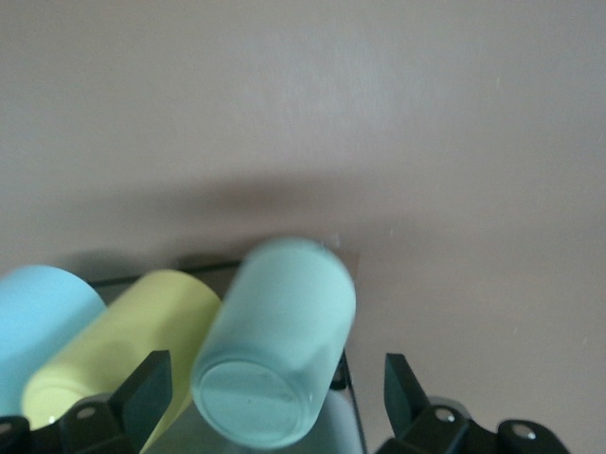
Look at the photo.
- How much distance separates the camera from the yellow cup at (123, 332)? Report lengths in cm. Answer in a sentence.
- Relative to the camera, the yellow cup at (123, 332) sits at a depth of 17.3cm.
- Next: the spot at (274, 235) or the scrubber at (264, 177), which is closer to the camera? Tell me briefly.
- I can't spot any scrubber.
- does the mint-green cup at (276, 340) sit further than 20cm away from the lens
- no
